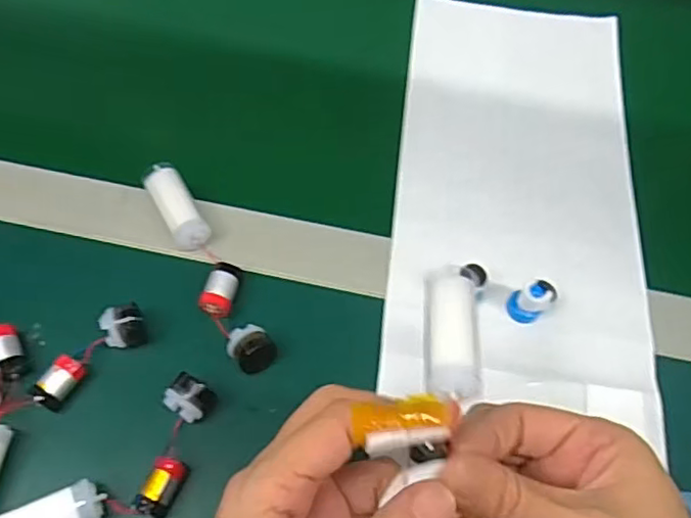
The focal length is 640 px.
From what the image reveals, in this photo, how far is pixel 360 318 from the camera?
0.363 m

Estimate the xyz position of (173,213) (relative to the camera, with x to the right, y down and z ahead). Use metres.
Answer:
(-0.098, -0.026, 0.363)

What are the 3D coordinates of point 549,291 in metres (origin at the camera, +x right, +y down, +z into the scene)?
(0.111, 0.018, 0.355)

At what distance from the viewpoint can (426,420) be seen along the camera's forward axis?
23.6 centimetres

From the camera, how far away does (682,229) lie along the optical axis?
80.0 centimetres

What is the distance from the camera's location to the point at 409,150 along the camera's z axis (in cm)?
42.5

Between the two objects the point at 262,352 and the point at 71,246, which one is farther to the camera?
the point at 71,246

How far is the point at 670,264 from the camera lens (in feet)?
2.724

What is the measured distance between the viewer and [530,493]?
0.764ft

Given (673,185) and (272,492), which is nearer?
(272,492)

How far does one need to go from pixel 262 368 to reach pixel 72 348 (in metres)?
0.103

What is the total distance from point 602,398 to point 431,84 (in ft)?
0.772

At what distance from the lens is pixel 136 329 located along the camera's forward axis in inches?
13.32

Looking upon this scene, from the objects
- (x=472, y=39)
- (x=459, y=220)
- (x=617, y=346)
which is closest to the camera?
(x=617, y=346)

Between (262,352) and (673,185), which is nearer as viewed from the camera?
(262,352)

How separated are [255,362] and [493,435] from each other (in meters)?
0.131

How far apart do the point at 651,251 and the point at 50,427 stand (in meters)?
0.760

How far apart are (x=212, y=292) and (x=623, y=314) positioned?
234mm

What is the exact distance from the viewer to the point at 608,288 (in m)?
0.383

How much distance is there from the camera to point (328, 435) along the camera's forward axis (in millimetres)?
231

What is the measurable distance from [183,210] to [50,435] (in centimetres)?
13.8

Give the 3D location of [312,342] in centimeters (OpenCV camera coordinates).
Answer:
(-1.8, 4.6, 35.4)

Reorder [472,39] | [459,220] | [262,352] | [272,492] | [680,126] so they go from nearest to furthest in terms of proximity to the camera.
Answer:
[272,492], [262,352], [459,220], [472,39], [680,126]
